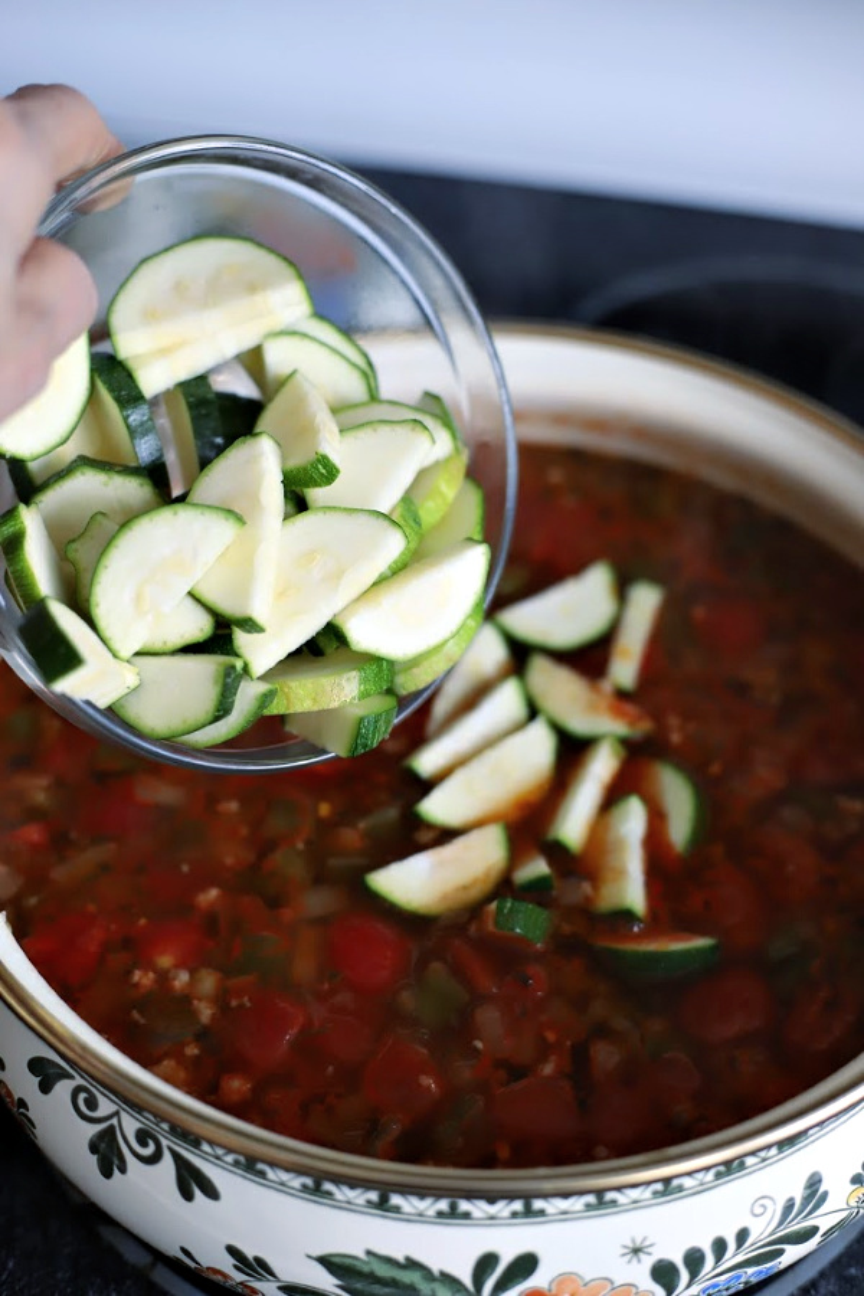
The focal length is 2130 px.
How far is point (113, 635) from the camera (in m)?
0.47
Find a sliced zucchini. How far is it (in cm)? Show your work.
Position in the image: (205, 297)
Edges: (108, 317), (301, 277)
Apparent size = sqrt((301 - 108)**2 + (317 - 277)**2) = 197 px
Physical size ~ 4.8 cm
Depth = focal length * physical size / apparent size = 2130 * 4.8 / 197 = 51.9 cm
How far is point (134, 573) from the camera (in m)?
0.47
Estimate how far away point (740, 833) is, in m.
0.54
